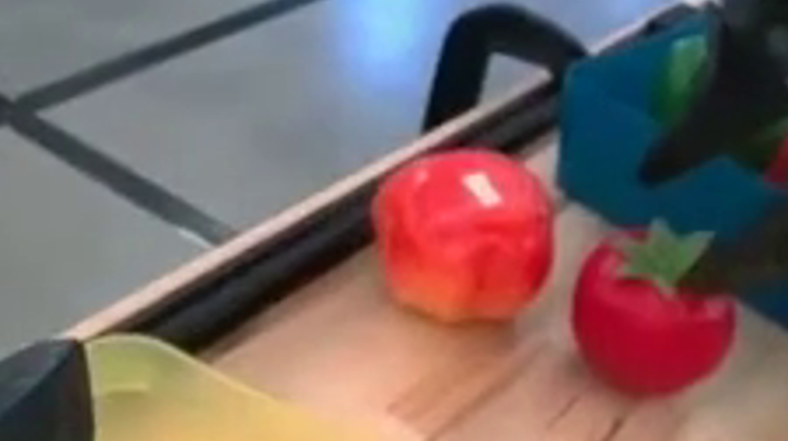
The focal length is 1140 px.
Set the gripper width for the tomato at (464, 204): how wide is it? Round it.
~7 cm.
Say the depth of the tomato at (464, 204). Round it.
~48 cm.
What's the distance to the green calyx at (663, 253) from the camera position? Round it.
~46 cm.
